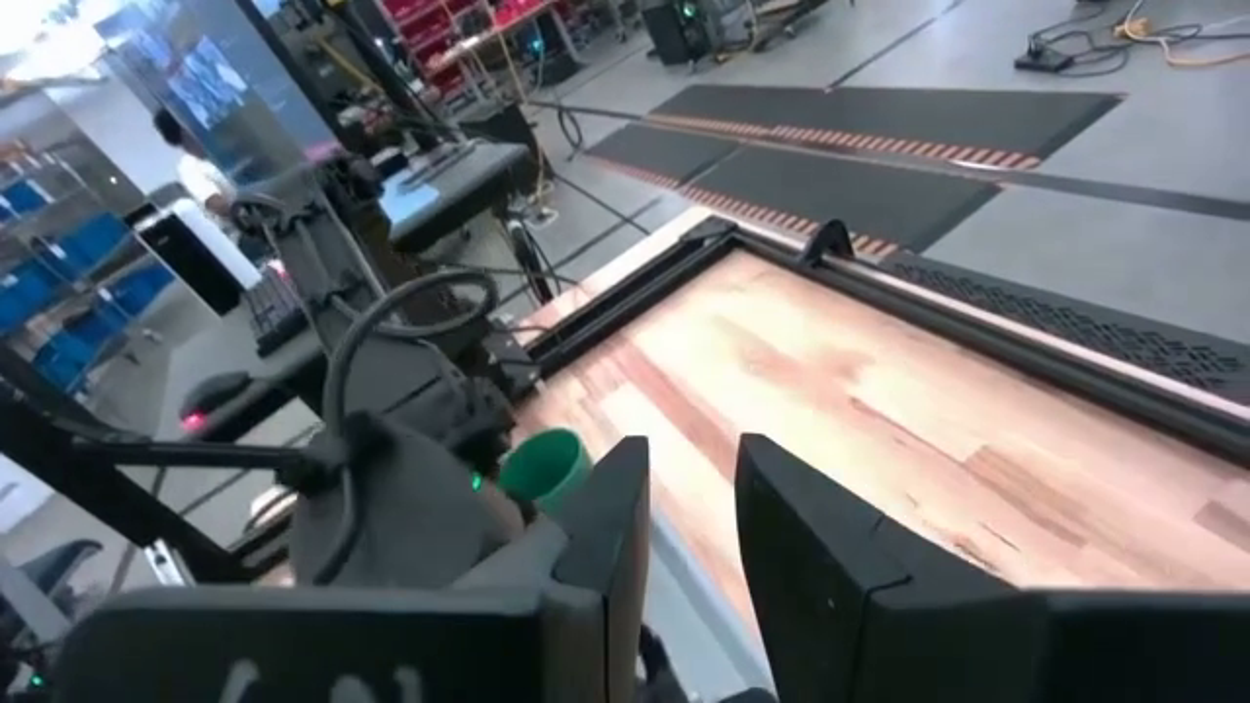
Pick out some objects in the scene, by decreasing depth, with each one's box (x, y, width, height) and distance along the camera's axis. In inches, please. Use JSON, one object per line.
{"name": "blue storage bin", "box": [109, 264, 65, 52], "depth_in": 192.0}
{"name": "blue storage bin", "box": [61, 213, 68, 55], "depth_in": 185.3}
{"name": "metal shelving rack", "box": [0, 143, 160, 257], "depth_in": 178.9}
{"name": "black anti-fatigue mat", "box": [586, 125, 152, 62], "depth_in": 176.0}
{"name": "blue storage bin", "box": [0, 260, 62, 70], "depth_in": 173.3}
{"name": "blue storage bin", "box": [0, 180, 49, 35], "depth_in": 171.8}
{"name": "black power adapter", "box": [1014, 37, 60, 37], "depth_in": 125.3}
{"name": "black anti-fatigue mat", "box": [650, 84, 471, 84], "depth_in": 109.1}
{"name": "black anti-fatigue mat", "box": [689, 146, 309, 106], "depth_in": 105.1}
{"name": "black computer mouse", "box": [180, 371, 72, 55], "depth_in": 44.0}
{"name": "computer monitor", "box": [96, 0, 242, 186], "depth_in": 43.8}

